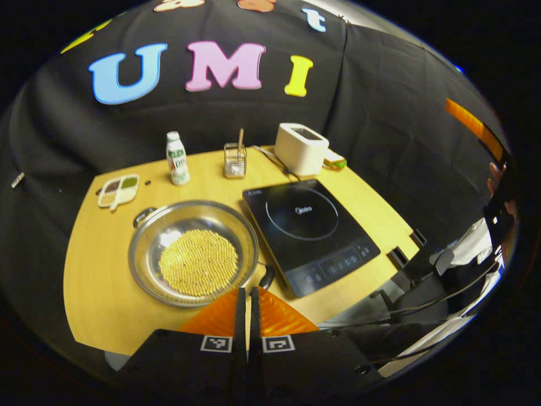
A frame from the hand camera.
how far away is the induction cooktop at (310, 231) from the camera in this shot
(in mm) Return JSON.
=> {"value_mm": 414}
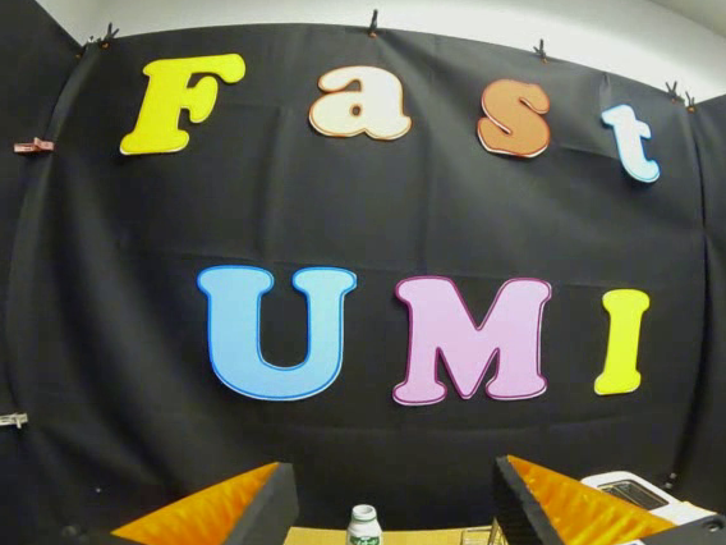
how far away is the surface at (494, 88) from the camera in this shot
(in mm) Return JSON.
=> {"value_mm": 937}
